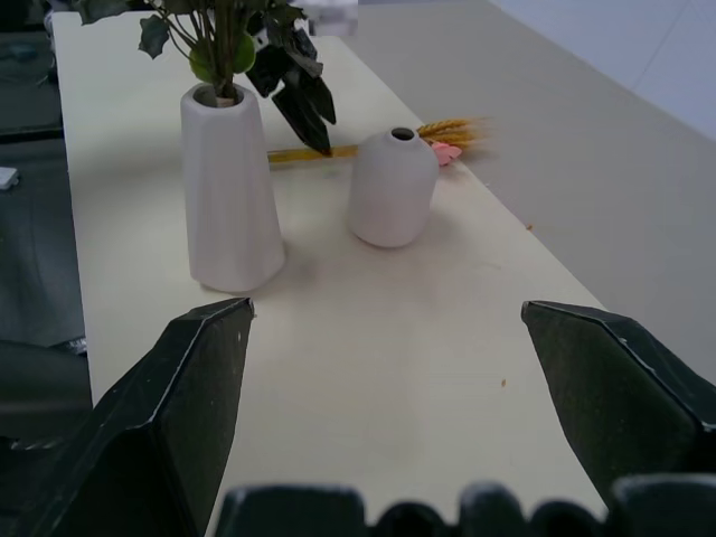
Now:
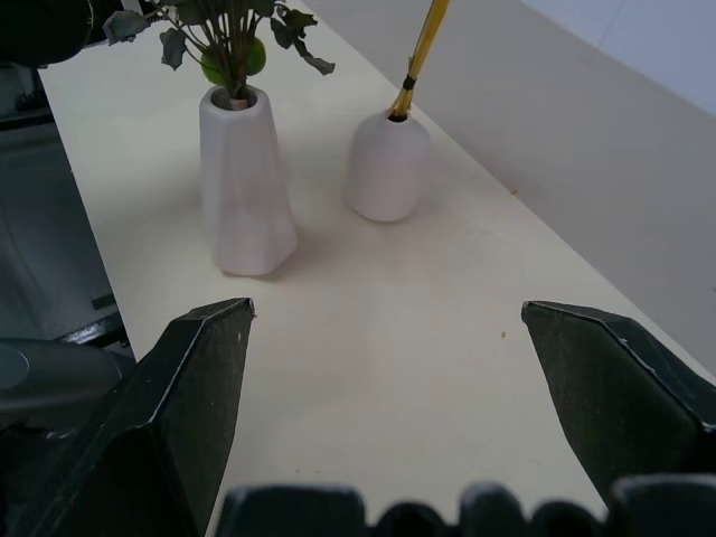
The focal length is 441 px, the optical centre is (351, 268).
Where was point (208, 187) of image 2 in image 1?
[187, 190]
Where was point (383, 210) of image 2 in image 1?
[383, 234]
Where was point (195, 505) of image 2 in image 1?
on the gripper
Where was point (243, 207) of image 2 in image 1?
[224, 215]
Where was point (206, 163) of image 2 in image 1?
[186, 164]
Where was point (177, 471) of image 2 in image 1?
on the gripper
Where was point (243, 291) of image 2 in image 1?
hidden
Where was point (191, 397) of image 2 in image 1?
on the gripper
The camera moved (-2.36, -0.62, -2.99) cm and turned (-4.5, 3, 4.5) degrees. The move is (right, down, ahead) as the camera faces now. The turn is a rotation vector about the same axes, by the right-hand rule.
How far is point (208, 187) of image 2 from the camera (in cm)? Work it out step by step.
Match in image 1: (187, 190)
Lens distortion: small
With the camera's turn undone = (187, 190) rotated by (4.5, -3, -4.5) degrees = (150, 166)
Shift in x = 150 - 208 = -58 px
Pixels from centre = 150 - 351 = -201 px
Depth = (focal length * move right - pixels from centre * move ahead) / shift = (441 * (-2.36) - (-201) * (-2.99)) / (-58) = (-1040.76 - 600.99) / (-58) = -1641.75 / (-58) = 28.3 cm
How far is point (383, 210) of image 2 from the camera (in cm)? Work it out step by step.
Match in image 1: (383, 234)
Lens distortion: small
With the camera's turn undone = (383, 234) rotated by (4.5, -3, -4.5) degrees = (356, 197)
Shift in x = 356 - 383 = -27 px
Pixels from centre = 356 - 351 = 5 px
Depth = (focal length * move right - pixels from centre * move ahead) / shift = (441 * (-2.36) - 5 * (-2.99)) / (-27) = (-1040.76 - (-14.95)) / (-27) = -1025.81 / (-27) = 38.0 cm
